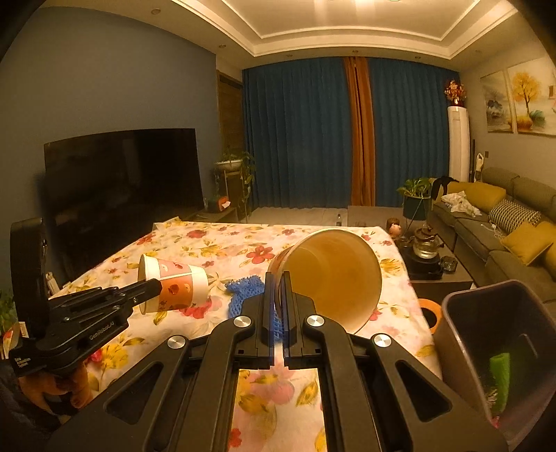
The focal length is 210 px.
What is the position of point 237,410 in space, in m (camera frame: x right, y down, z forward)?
(-0.039, 0.182, 0.154)

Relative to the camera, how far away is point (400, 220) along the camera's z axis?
141.4 centimetres

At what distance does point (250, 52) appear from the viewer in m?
2.181

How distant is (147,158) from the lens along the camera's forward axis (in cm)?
128.4

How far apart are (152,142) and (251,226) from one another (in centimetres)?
121.6

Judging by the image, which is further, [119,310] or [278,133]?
[278,133]

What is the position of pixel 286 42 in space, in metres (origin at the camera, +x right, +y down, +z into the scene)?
(0.138, -2.506, 2.108)

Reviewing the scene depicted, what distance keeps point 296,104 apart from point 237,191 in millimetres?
1648

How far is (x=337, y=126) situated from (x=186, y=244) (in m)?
2.854

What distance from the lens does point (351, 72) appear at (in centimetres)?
236.7

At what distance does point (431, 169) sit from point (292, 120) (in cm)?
219.9

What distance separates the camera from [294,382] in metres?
0.185

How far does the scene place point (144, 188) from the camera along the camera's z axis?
1.299 metres

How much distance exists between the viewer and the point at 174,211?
163.3 cm

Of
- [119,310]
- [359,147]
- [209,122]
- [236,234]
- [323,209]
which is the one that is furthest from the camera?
[323,209]

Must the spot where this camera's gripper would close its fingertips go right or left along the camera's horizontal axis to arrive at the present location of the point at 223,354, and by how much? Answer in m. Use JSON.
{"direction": "left", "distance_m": 0.019}

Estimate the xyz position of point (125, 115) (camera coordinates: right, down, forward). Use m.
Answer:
(-1.094, -0.816, 1.116)

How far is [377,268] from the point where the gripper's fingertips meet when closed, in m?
0.071

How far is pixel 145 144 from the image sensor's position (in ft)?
4.077

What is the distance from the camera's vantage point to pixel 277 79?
2709mm

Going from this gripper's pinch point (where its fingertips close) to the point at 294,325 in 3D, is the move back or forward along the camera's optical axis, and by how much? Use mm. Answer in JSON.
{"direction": "back", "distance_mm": 50}

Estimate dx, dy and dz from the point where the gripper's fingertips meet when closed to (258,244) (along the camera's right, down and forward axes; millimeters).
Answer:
(-45, 5, 399)

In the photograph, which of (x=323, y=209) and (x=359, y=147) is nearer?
(x=359, y=147)

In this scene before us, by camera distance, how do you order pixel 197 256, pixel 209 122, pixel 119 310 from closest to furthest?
pixel 119 310
pixel 197 256
pixel 209 122

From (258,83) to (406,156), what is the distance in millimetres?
2486

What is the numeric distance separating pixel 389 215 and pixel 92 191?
81.66 inches
